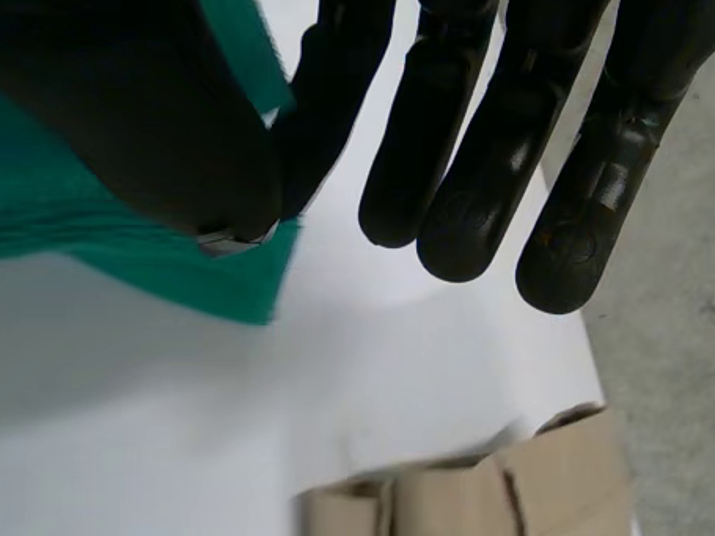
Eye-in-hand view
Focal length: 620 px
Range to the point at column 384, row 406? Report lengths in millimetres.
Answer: About 280 millimetres.
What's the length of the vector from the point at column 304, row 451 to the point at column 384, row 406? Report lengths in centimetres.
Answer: It's about 5.8 centimetres.
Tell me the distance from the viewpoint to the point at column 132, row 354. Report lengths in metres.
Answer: 0.188 metres or so.
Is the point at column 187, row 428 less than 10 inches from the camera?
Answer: yes
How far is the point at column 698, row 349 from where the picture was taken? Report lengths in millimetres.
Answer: It's 520 millimetres away.
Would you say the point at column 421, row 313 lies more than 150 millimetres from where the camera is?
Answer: yes
